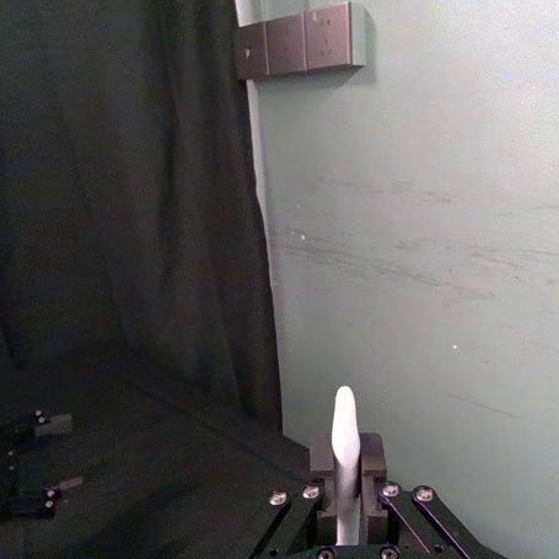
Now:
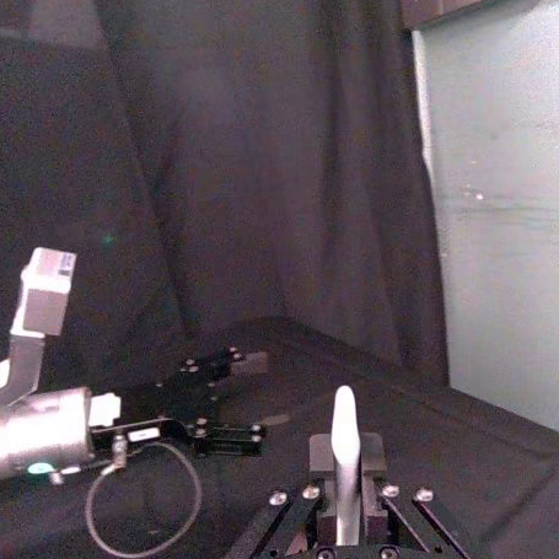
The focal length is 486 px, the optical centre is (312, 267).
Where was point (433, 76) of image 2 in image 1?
[265, 124]
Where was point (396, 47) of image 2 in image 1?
[231, 94]
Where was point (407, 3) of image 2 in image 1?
[239, 57]
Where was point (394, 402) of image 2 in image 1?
[202, 440]
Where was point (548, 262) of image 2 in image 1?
[355, 299]
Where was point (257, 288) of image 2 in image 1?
[92, 316]
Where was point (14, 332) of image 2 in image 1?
out of view
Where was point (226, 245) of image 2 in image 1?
[58, 276]
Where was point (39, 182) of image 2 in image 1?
out of view
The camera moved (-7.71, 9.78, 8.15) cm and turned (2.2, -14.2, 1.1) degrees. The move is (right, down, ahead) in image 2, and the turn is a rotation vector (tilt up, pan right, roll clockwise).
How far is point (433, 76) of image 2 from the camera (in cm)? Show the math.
Match in image 1: (265, 124)
Lens distortion: small
Corrected for the turn = (265, 124) rotated by (-2.2, 14.2, -1.1) degrees = (383, 143)
Parallax in y = 143 - 76 = 67 px
Pixels from centre = 143 - 267 = -124 px
Depth = (focal length * move down - pixels from centre * move ahead) / parallax = (486 * 9.78 - (-124) * 8.15) / 67 = (4753.08 - (-1010.6)) / 67 = 5763.68 / 67 = 86.0 cm
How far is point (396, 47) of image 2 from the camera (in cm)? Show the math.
Match in image 1: (231, 94)
Lens distortion: small
Corrected for the turn = (231, 94) rotated by (-2.2, 14.2, -1.1) degrees = (349, 117)
Parallax in y = 117 - 47 = 70 px
Pixels from centre = 117 - 267 = -150 px
Depth = (focal length * move down - pixels from centre * move ahead) / parallax = (486 * 9.78 - (-150) * 8.15) / 70 = (4753.08 - (-1222.5)) / 70 = 5975.58 / 70 = 85.4 cm
